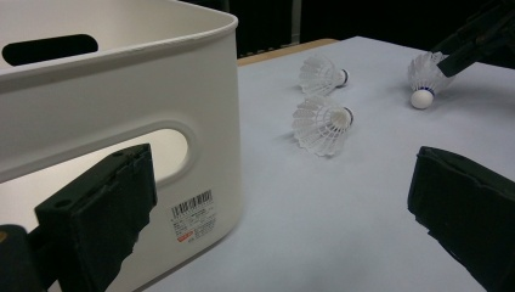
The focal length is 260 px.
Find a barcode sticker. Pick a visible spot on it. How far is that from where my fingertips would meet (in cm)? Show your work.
Where the fingertips would meet: at (280, 163), depth ≈ 11.4 cm
Barcode sticker: at (193, 213), depth ≈ 15.6 cm
Ahead = object depth - fingertip depth = 15.6 - 11.4 = 4.2 cm
Right of the fingertips ≈ -4.7 cm
Down from the fingertips ≈ 3.2 cm
Straight-line distance = √(ahead² + right² + down²) = √(4.2² + (-4.7)² + 3.2²) = 7.1 cm
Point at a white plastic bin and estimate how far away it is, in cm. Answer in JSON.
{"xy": [145, 90], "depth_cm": 10.6}
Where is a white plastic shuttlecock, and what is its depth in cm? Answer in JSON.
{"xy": [428, 80], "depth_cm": 35.6}
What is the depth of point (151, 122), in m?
0.11
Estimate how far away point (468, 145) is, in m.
0.29
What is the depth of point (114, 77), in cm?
9.8
